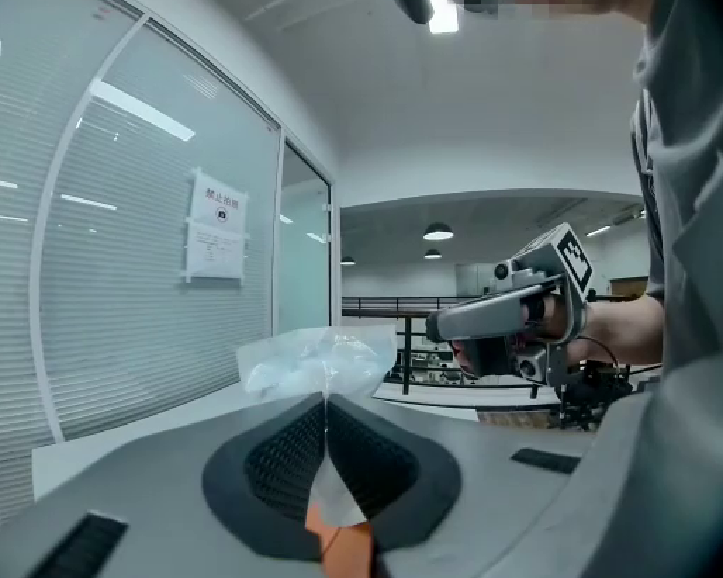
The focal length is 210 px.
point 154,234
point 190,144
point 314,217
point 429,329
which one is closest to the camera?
point 429,329

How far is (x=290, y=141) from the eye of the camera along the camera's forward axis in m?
1.347

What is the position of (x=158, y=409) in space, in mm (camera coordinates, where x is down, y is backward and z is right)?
(463, -507, -727)

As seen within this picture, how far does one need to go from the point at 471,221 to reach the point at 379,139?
14.287ft

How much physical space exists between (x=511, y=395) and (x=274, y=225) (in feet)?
8.279

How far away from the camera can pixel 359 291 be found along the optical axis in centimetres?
652.6

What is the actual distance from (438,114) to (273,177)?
207.4cm

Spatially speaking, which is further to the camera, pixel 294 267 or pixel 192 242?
pixel 294 267

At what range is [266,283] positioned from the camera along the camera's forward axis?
1155mm

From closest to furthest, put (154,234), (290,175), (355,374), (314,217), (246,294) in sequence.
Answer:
(355,374) < (154,234) < (246,294) < (290,175) < (314,217)

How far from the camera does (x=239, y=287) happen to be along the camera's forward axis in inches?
37.66

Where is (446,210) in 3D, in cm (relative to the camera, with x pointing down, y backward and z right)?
(-196.2, -506.8, 218.1)

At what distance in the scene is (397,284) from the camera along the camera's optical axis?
20.776 feet

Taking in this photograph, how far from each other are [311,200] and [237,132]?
3.180 feet

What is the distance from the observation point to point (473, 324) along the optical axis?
0.166m

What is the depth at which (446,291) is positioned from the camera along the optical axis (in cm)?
611.6

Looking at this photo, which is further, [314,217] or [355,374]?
[314,217]

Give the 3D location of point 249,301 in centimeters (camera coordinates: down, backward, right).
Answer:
(7.1, -102.7, -59.2)

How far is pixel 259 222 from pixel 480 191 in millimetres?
2006

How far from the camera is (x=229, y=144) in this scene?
32.61 inches

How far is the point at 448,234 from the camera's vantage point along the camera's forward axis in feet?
11.387

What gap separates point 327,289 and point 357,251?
436.4 centimetres

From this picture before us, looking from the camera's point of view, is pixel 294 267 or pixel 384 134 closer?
pixel 294 267
